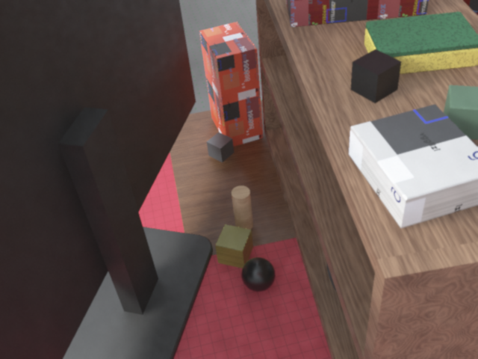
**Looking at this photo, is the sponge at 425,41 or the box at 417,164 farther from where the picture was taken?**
The sponge.

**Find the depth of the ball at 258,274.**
27.0 inches.

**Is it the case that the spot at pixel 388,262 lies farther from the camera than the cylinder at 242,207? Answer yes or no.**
No.

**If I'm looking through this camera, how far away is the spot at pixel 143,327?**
26.7 inches.

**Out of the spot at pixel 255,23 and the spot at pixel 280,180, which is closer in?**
The spot at pixel 280,180.

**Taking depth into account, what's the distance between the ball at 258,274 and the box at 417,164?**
12.8 inches.

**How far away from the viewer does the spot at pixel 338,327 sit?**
25.6 inches.

